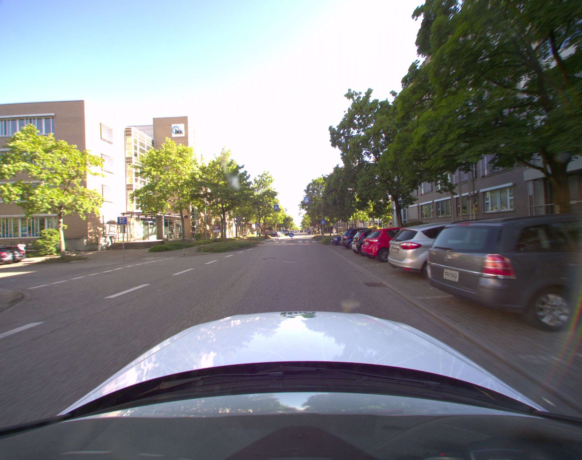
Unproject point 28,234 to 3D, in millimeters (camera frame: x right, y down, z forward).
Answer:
(-30061, 635, 24527)

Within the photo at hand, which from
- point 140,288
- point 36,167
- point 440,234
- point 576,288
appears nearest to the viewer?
point 576,288

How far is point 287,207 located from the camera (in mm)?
77979

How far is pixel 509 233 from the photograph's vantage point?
326cm

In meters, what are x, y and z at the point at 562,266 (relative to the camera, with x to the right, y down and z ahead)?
(3.75, 0.52, 3.06)

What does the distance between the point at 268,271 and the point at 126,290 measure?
4.36 meters

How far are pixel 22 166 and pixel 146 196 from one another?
27.0 ft

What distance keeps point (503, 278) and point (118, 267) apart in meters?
15.6

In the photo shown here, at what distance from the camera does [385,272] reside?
7447 mm

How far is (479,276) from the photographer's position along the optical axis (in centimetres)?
332

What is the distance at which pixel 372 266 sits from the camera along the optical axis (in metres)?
8.63

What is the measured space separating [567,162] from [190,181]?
2236 cm

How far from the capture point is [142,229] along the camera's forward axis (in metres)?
31.0

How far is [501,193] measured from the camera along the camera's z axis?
20.0 meters

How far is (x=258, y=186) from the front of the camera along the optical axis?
40.9m

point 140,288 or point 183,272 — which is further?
point 183,272

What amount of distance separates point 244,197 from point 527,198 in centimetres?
2443

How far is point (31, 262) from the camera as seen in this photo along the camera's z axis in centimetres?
1644

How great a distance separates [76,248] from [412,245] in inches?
1213

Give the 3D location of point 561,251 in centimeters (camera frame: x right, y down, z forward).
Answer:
(387, 32, 316)

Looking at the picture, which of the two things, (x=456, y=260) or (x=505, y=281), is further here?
(x=456, y=260)

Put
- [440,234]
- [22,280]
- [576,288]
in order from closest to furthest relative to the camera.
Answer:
[576,288] < [440,234] < [22,280]
